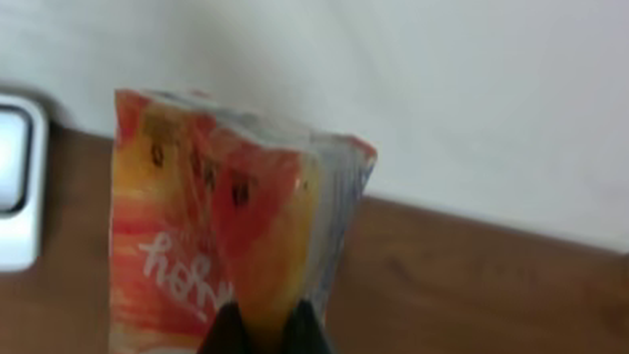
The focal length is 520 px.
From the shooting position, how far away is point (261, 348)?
0.08 m

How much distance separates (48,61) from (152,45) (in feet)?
0.29

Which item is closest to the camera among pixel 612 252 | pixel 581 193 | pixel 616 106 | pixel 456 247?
pixel 616 106

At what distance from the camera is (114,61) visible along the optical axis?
15.18 inches

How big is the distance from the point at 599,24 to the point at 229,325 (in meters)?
0.37

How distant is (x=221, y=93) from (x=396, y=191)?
244 millimetres

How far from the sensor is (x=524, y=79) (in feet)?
1.35

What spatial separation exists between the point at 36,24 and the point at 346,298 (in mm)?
375

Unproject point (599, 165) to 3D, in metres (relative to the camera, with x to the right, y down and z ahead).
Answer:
(0.275, -0.012, 0.532)

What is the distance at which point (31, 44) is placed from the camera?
1.199ft

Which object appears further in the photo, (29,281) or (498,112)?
(498,112)

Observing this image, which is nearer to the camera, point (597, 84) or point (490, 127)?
point (597, 84)

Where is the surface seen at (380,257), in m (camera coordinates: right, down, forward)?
(0.069, 0.086, 0.575)

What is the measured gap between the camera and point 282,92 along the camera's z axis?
1.383ft

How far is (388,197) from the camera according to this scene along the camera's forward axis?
0.60 m

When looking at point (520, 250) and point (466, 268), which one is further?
point (520, 250)

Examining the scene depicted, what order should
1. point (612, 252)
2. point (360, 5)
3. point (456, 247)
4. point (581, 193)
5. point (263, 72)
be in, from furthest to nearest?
point (612, 252), point (456, 247), point (581, 193), point (263, 72), point (360, 5)

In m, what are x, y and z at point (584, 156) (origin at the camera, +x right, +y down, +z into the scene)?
(0.252, -0.020, 0.513)

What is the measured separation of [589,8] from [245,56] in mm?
232

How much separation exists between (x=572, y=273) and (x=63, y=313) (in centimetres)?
60.9

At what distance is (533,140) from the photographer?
0.49m

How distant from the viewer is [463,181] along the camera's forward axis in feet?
1.84

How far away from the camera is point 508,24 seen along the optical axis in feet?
1.18
